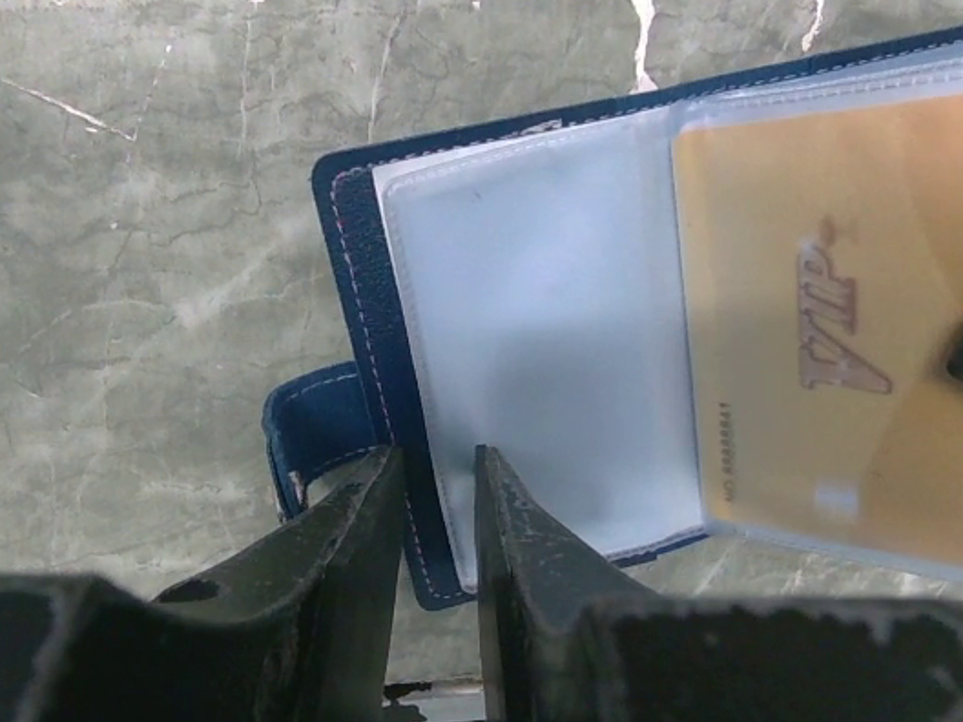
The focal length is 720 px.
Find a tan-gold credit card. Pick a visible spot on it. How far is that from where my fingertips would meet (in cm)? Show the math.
Where the fingertips would meet: pixel (472, 468), depth ≈ 14.9 cm
Tan-gold credit card: pixel (847, 236), depth ≈ 12.5 cm
Forward = object depth - fingertip depth = 12.5 - 14.9 = -2.4 cm
Right of the fingertips ≈ 6.6 cm
Down from the fingertips ≈ -4.4 cm
Distance = √(forward² + right² + down²) = √((-2.4)² + 6.6² + (-4.4)²) = 8.3 cm
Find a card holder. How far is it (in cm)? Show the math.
Position in the image: (564, 281)
Edges: (706, 98), (796, 545)
Apparent size = √((796 - 706)² + (545 - 98)²) = 456 px
Actual size ≈ 9.5 cm
Depth = focal length · actual size / apparent size = 720 · 9.5 / 456 = 15.0 cm
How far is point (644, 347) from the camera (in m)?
0.149
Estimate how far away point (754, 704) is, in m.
0.031
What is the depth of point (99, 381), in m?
0.139
